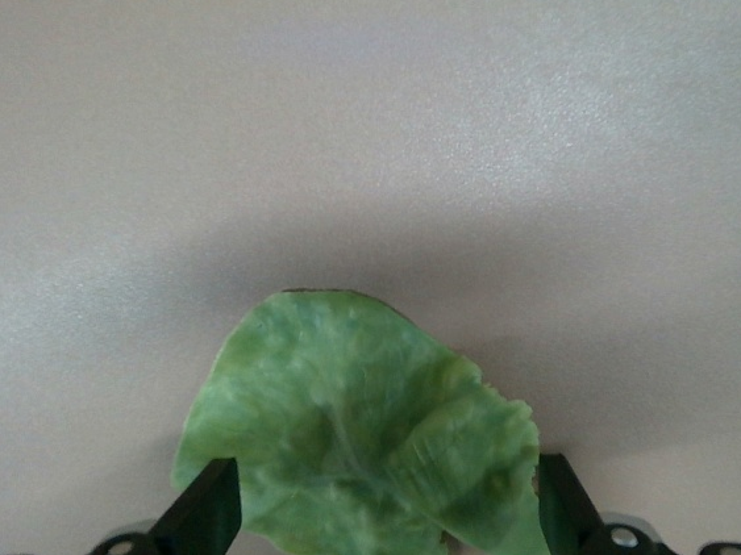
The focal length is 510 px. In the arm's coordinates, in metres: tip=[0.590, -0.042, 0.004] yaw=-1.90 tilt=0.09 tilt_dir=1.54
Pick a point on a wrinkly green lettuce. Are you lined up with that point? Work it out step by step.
Wrinkly green lettuce: pixel (357, 449)
Going straight down, the gripper lands at: (390, 463)
Error right in the picture: about -0.010 m
Error up in the picture: about 0.006 m
Picture right, in the arm's axes = (cos(yaw), sin(yaw)) = (cos(-1.90), sin(-1.90)) = (-0.323, -0.946)
Picture up, in the arm's axes = (-sin(yaw), cos(yaw)) = (0.946, -0.323)
Move = error right * picture right + error up * picture up = -0.010 * (-0.323, -0.946) + 0.006 * (0.946, -0.323) = (0.009, 0.008) m
New position = tip + move = (0.590, -0.042) + (0.009, 0.008) = (0.599, -0.034) m
Distance to move = sqrt(0.009^2 + 0.008^2) = 0.012 m
Lined up (within 0.02 m)? 0.012 < 0.02, so yes
